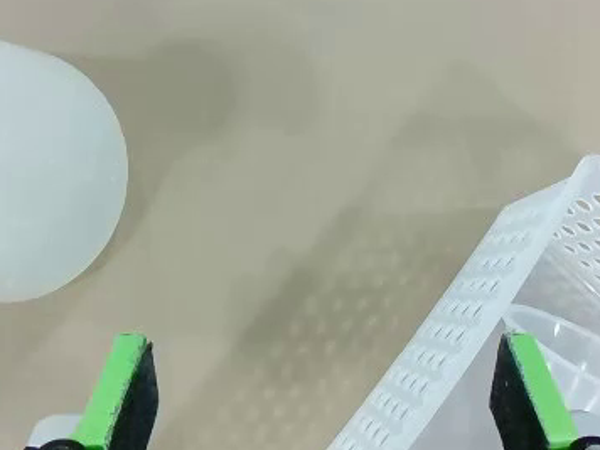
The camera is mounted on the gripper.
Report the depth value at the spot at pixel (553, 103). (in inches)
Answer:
~11.5 in.
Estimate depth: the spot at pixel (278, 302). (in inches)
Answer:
~10.4 in.
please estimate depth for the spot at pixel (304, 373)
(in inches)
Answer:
~10.4 in.
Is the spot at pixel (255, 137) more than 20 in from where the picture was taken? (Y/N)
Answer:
N.
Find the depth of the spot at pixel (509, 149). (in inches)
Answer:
~11.3 in.
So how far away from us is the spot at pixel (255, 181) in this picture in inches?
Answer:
~10.5 in.
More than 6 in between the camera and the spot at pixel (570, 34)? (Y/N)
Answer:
Y.
